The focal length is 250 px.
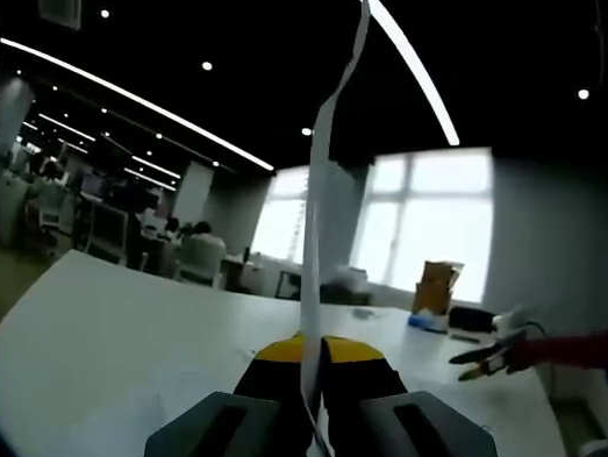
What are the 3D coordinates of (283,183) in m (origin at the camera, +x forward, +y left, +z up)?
(4.840, 0.420, 0.904)

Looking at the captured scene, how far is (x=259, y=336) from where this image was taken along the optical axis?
0.568 meters

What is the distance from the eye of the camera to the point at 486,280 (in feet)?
6.300

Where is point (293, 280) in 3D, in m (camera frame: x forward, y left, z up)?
(3.437, 0.150, -0.743)

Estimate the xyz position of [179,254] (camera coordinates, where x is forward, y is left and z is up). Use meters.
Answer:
(2.515, 1.410, -0.295)

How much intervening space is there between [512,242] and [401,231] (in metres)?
1.356

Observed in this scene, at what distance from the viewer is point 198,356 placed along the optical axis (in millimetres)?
353

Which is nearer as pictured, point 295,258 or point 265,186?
point 295,258

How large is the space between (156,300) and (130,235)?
145.9 centimetres

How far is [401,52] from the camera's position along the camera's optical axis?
53.36 inches

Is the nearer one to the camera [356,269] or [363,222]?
[356,269]

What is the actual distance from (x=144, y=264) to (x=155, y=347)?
1.887 meters

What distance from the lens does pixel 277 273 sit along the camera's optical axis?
3801 millimetres

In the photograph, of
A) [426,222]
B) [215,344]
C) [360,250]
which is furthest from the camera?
[360,250]

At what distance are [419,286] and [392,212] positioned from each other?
1.520 meters

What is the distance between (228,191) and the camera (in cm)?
591.4

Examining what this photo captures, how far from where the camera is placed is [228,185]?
5926mm

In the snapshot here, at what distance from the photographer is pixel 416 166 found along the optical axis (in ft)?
9.410

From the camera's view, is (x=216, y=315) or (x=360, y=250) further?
(x=360, y=250)

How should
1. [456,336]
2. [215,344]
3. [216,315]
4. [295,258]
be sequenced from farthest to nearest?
1. [295,258]
2. [456,336]
3. [216,315]
4. [215,344]

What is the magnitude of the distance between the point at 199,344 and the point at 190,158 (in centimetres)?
578.4

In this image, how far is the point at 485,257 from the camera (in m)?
1.994

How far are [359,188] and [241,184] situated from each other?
3.621m
